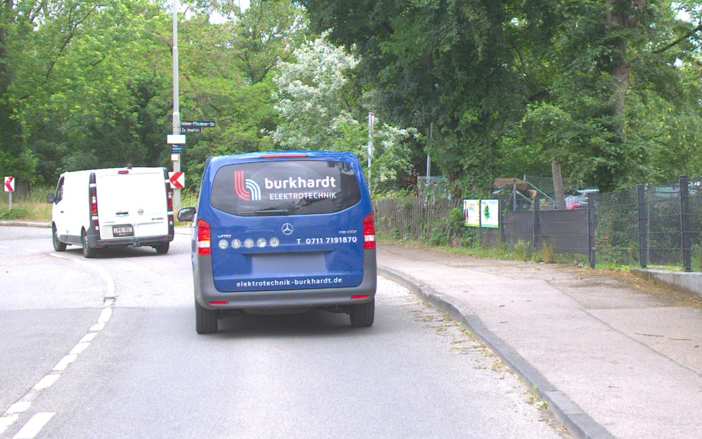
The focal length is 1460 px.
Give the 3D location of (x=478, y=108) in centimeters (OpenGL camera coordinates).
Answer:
(242, 209, -2782)

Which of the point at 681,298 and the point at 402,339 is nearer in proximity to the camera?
the point at 402,339

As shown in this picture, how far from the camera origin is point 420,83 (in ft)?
92.4

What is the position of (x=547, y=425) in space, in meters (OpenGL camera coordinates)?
(1.24, -1.29, -9.23)

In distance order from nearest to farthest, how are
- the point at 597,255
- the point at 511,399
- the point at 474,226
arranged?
the point at 511,399 < the point at 597,255 < the point at 474,226

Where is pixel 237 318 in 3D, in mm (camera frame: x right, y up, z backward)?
(-1153, -998, -14900)

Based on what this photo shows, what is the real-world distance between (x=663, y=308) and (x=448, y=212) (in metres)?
13.8

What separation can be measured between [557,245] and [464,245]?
162 inches

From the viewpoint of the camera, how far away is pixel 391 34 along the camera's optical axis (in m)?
31.5

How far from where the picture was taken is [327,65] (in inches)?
1908

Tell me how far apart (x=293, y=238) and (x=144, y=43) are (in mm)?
38137

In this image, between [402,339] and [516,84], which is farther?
[516,84]

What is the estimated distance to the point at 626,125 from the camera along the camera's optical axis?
945 inches

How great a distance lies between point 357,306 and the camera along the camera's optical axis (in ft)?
46.3

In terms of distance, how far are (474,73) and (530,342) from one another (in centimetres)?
1450

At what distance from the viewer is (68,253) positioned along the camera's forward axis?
32596mm

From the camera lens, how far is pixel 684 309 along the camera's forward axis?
1533cm

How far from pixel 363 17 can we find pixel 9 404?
19.9 m

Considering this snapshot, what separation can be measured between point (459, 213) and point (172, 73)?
89.7 feet

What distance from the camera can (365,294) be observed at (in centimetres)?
1408

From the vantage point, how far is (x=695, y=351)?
12.1m

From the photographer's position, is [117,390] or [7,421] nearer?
[7,421]

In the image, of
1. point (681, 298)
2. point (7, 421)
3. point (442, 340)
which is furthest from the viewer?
point (681, 298)
